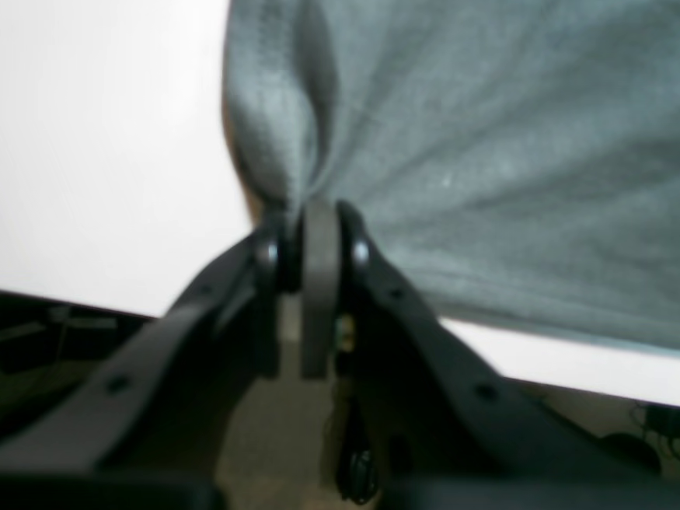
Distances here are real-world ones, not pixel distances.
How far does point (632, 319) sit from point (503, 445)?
0.134 m

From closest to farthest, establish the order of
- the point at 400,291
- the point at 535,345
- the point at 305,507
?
the point at 400,291
the point at 535,345
the point at 305,507

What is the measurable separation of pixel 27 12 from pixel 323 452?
95.0cm

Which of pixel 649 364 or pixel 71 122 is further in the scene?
pixel 649 364

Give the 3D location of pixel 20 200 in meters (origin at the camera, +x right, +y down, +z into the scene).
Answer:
(-0.082, -0.014, 0.100)

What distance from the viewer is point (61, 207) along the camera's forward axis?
0.103m

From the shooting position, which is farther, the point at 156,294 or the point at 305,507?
the point at 305,507

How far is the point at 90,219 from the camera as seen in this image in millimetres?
105

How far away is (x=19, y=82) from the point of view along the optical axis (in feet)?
0.317

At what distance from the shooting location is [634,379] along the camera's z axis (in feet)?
0.537

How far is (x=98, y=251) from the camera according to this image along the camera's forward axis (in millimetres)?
106

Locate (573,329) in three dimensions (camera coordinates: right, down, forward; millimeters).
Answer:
(81, 26, 155)

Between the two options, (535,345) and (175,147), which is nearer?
(175,147)

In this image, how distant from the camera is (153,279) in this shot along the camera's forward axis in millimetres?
111

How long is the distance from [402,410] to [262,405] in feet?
2.828

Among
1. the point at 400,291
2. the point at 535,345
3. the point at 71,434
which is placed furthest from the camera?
the point at 535,345

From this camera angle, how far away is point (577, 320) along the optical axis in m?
0.155

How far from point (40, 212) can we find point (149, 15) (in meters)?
0.057

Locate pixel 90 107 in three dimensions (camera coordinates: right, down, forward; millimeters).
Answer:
(-63, -37, 101)

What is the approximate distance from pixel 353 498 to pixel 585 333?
0.872 metres

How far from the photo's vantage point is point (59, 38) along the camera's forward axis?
97 millimetres

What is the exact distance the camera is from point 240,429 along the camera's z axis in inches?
34.16
